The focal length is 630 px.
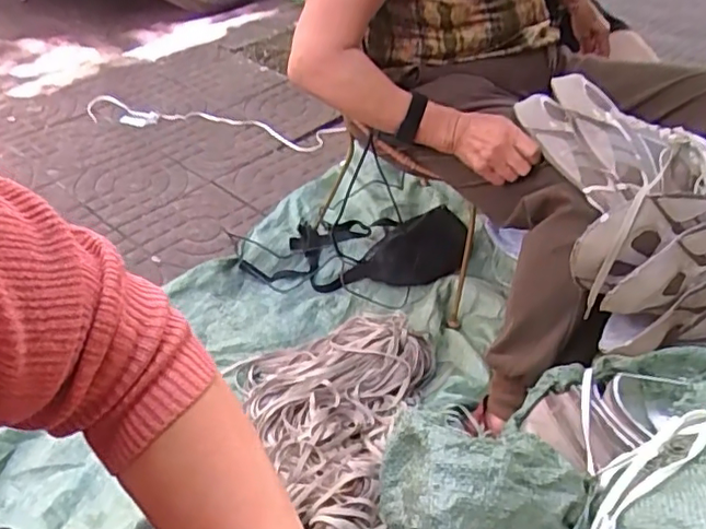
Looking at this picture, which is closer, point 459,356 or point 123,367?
point 123,367

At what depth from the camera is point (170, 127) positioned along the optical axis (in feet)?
4.974

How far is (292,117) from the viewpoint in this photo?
1638mm

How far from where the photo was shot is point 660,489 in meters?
0.510

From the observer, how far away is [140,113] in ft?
5.053

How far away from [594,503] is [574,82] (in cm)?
50.2

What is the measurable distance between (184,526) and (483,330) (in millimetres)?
846

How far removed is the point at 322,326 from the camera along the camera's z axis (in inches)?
42.61

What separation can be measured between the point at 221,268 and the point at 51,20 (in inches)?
50.41

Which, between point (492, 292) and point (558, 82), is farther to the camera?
point (492, 292)

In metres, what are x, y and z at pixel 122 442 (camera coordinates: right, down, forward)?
(-0.116, 0.089, 0.317)

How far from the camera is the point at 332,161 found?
1493mm

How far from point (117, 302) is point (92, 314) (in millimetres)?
14

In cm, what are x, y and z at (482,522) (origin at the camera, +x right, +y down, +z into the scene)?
(9.4, 18.9, 46.2)

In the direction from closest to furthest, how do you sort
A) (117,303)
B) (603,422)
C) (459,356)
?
(117,303) → (603,422) → (459,356)

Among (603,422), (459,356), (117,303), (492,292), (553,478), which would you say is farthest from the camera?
(492,292)

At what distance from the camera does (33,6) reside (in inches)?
77.73

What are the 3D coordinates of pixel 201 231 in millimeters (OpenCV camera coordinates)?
(-304, -67, 1269)

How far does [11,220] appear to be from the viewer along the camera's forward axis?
26.5cm

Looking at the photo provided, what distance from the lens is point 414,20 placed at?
84.6 centimetres

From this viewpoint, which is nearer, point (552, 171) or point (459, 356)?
point (552, 171)

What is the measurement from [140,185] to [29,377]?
3.876ft

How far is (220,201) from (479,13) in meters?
0.696
